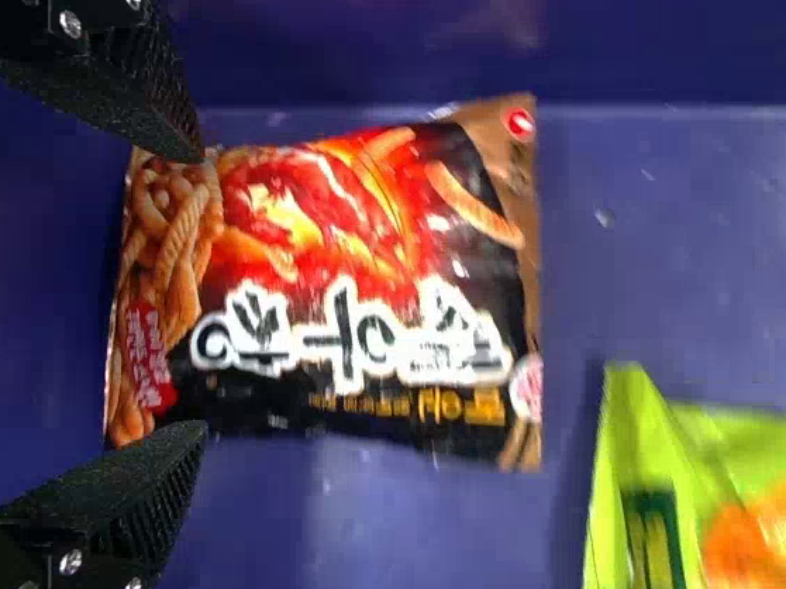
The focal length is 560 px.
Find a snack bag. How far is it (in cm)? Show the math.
Location: (337, 285)
Edge pixels: (119, 281), (537, 281)
Size in pixels = 537 - 119 = 418 px
Physical size ≈ 19.3 cm
Depth = focal length * physical size / size in pixels = 560 * 19.3 / 418 = 25.9 cm
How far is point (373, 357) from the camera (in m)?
0.238
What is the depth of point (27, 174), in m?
0.236
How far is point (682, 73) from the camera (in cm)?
24.8
